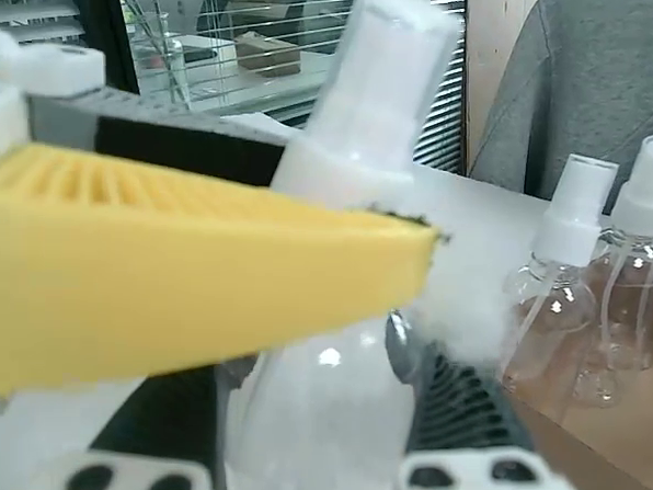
> Depth estimate for the surface at (523,46), please.
0.468 meters
> Estimate how far the surface at (523,46) lies from the surface at (125,456) in the physical scene.
0.500 meters
> farther from camera: the surface at (212,394) or the surface at (595,200)?
The surface at (595,200)
> Depth reading at the surface at (614,433)?
0.249 meters
> depth of the surface at (471,93)
1.124 meters
> Distance, the surface at (471,93) to the surface at (586,36)?
0.741 meters
> How far is the surface at (595,200) from the surface at (614,433)?
0.134 meters
> Can you tell me which is farther away, the surface at (125,456) or the surface at (586,36)?
The surface at (586,36)
